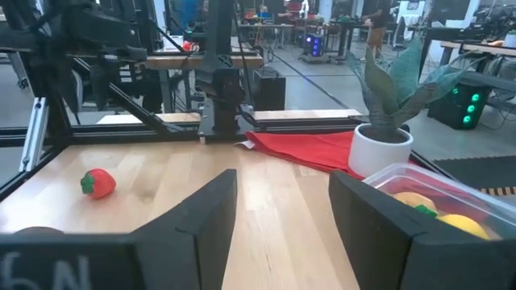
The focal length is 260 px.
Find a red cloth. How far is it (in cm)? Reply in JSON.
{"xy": [318, 151], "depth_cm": 54.8}
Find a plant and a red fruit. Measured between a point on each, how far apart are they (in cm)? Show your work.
Plant: pixel (397, 97), depth ≈ 40.8 cm
Red fruit: pixel (97, 181), depth ≈ 39.5 cm
Difference across the image ≈ 48.0 cm
Depth difference = 40.8 - 39.5 = 1.3 cm
Straight-line distance = √(difference across the image² + depth difference²) = √(48.0² + 1.3²) = 48.0 cm
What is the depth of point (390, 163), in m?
0.44
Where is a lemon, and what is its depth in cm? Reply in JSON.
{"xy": [463, 220], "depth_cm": 31.6}
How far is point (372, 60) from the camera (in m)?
0.39
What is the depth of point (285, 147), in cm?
55.4
